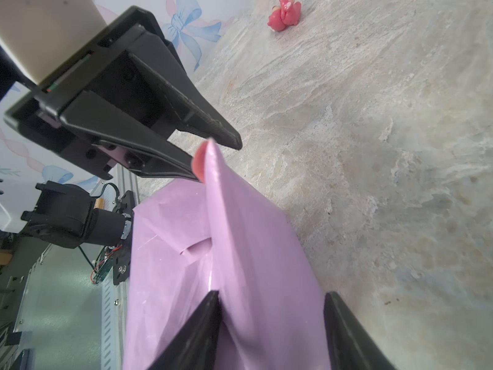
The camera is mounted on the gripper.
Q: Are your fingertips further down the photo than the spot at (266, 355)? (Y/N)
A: N.
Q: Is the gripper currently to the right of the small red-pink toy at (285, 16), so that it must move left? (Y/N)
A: N.
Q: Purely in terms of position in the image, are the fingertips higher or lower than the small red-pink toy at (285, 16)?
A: Lower.
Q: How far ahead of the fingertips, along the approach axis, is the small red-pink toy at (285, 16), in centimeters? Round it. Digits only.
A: 37
